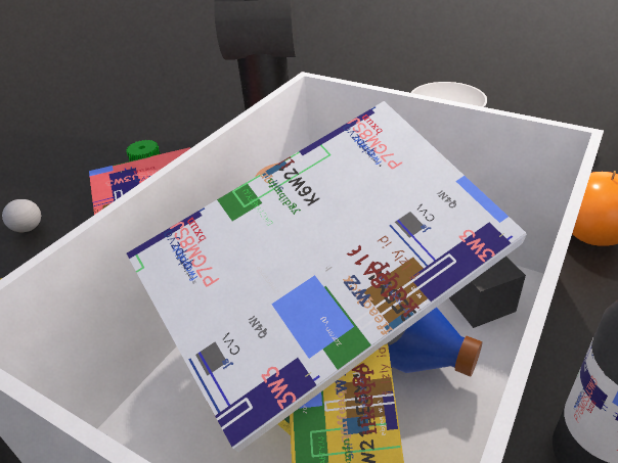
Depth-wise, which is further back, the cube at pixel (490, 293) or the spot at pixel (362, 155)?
the cube at pixel (490, 293)
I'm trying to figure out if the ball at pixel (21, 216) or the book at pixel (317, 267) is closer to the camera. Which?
Looks like the book.
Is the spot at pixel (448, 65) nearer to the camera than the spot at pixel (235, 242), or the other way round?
The spot at pixel (235, 242) is closer to the camera.
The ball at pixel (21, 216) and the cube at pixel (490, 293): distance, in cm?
Best guess: 52.7 cm.
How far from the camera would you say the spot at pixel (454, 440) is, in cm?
Maybe 40.4 cm.
